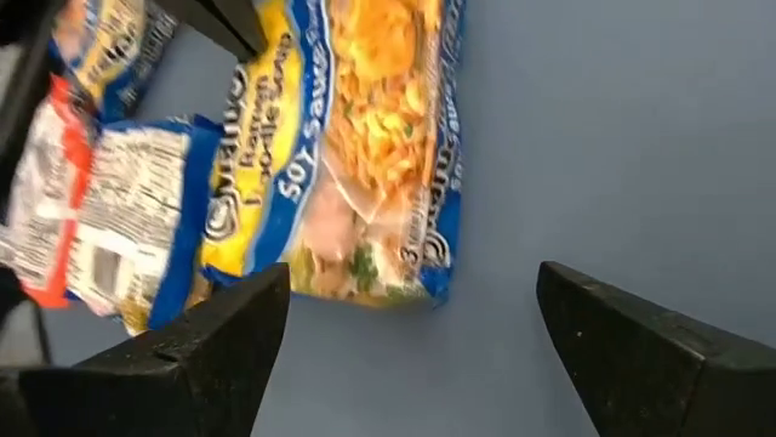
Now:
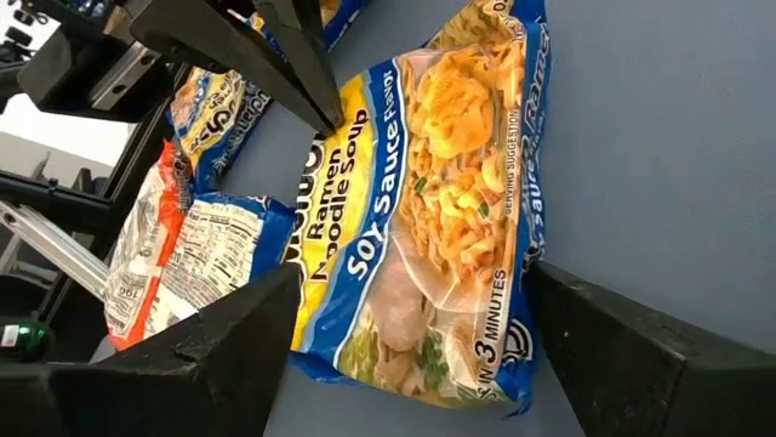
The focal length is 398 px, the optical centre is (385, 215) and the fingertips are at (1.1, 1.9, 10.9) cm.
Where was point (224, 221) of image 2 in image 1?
[144, 147]
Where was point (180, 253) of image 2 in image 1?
[95, 188]
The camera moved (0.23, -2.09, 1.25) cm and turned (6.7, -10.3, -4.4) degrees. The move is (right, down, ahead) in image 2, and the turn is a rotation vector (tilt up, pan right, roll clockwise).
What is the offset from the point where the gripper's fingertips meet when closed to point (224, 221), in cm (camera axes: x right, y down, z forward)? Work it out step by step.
Same point in image 1: (144, 147)
Lens distortion: small
With the camera's turn undone = (144, 147) rotated by (-6.7, 10.3, 4.4) degrees = (239, 184)
Parallax in y = 184 - 221 = -37 px
Pixels from centre = 184 - 215 = -31 px
Depth = (focal length * move down - pixels from centre * move ahead) / parallax = (398 * (-2.09) - (-31) * 1.25) / (-37) = (-831.82 - (-38.75)) / (-37) = -793.07 / (-37) = 21.4 cm
Right of the camera = (x - centre x) * depth / focal length = (224 - 385) * 21.4 / 398 = -8.7 cm
Down from the camera = (y - centre y) * depth / focal length = (221 - 215) * 21.4 / 398 = 0.3 cm
Offset = (right, down, depth) - fingertips = (-8.7, 0.3, 21.4) - (1.1, 1.9, 10.9) = (-9.8, -1.6, 10.5) cm
Between the fingers? no
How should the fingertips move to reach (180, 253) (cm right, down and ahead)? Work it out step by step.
Same point in image 1: (95, 188)
Lens distortion: small
With the camera's turn undone = (95, 188) rotated by (-6.7, 10.3, 4.4) degrees = (194, 218)
Parallax in y = 218 - 253 = -35 px
Pixels from centre = 218 - 215 = 3 px
Depth = (focal length * move down - pixels from centre * move ahead) / parallax = (398 * (-2.09) - 3 * 1.25) / (-35) = (-831.82 - 3.75) / (-35) = -835.57 / (-35) = 23.9 cm
Right of the camera = (x - centre x) * depth / focal length = (180 - 385) * 23.9 / 398 = -12.3 cm
Down from the camera = (y - centre y) * depth / focal length = (253 - 215) * 23.9 / 398 = 2.3 cm
Offset = (right, down, depth) - fingertips = (-12.3, 2.3, 23.9) - (1.1, 1.9, 10.9) = (-13.4, 0.4, 13.0) cm
Between the fingers? no
